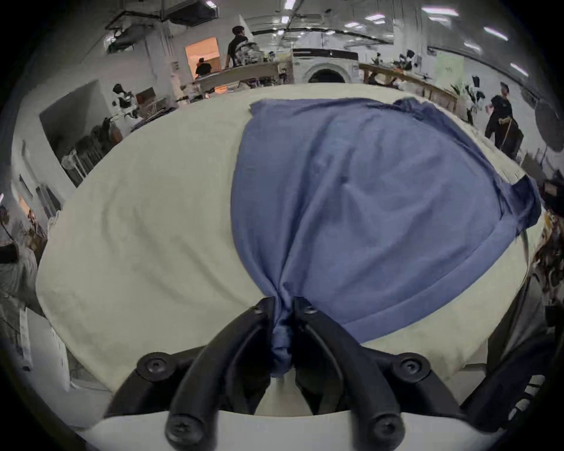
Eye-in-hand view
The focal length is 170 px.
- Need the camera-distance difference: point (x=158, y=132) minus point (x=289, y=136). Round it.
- Point (x=158, y=132) sits 15 cm further back.
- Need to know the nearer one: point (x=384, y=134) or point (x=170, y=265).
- Should be point (x=170, y=265).
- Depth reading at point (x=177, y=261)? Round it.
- Point (x=177, y=261) sits about 14 cm away.
